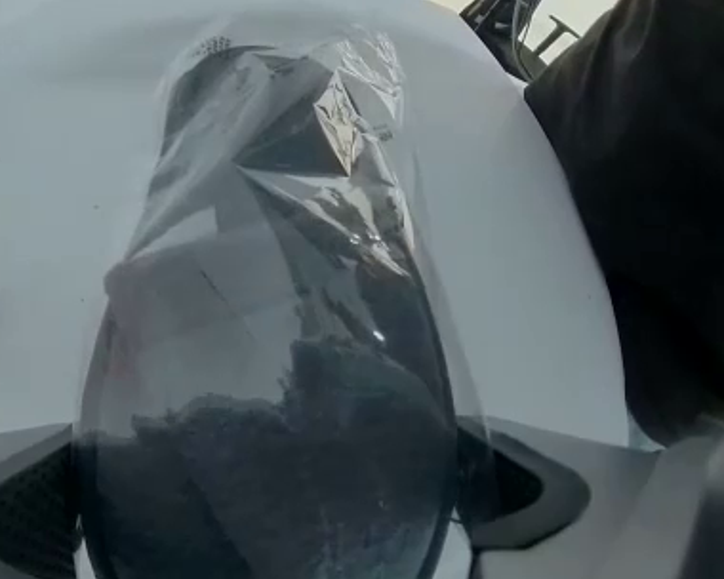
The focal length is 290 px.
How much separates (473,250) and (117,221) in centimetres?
18.4

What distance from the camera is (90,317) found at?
0.262 ft

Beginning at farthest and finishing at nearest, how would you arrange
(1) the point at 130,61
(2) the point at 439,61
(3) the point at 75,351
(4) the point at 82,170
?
(2) the point at 439,61
(1) the point at 130,61
(4) the point at 82,170
(3) the point at 75,351

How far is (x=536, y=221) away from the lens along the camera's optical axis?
202 millimetres

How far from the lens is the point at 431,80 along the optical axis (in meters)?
0.221

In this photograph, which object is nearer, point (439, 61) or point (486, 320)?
point (486, 320)

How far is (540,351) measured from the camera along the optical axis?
0.163 metres

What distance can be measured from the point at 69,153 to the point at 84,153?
11mm

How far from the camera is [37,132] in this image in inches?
3.40

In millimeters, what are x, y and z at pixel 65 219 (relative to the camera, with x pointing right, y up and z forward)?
(-134, 34, 85)

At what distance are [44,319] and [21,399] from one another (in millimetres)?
36

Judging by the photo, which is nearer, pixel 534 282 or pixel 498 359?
pixel 498 359

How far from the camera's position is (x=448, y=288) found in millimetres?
150

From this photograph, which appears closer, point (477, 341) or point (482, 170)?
point (477, 341)

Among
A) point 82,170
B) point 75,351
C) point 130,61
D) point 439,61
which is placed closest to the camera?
point 75,351

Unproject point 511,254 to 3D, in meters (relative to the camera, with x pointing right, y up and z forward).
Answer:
(0.093, 0.021, 0.178)

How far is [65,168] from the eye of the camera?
9.1 cm

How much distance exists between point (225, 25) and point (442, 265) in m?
0.243

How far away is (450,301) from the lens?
147mm

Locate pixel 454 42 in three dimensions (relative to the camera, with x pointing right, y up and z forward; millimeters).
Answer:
(124, 278, 280)

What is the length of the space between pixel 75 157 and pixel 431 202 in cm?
20.2

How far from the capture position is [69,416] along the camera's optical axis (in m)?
0.065

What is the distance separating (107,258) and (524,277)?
223 millimetres
